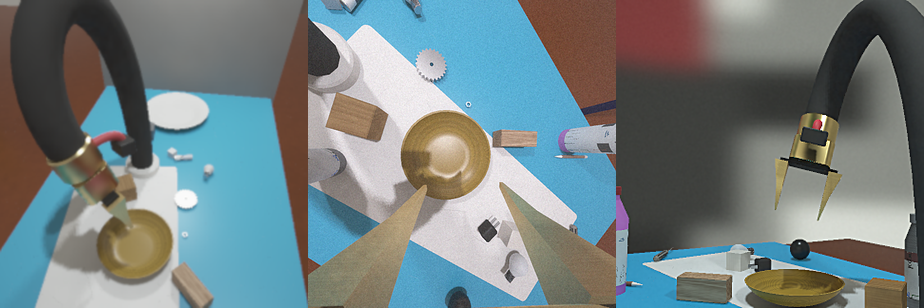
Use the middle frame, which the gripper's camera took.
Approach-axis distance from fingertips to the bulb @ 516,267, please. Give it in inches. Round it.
Approximately 3 in.
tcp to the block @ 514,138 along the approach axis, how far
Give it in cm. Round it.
13 cm from the fingertips.
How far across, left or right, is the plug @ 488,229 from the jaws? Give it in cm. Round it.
5 cm right.
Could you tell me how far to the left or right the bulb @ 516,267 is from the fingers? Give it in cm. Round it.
I'd say 12 cm right.
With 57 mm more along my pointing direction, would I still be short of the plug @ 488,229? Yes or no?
yes
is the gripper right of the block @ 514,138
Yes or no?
no
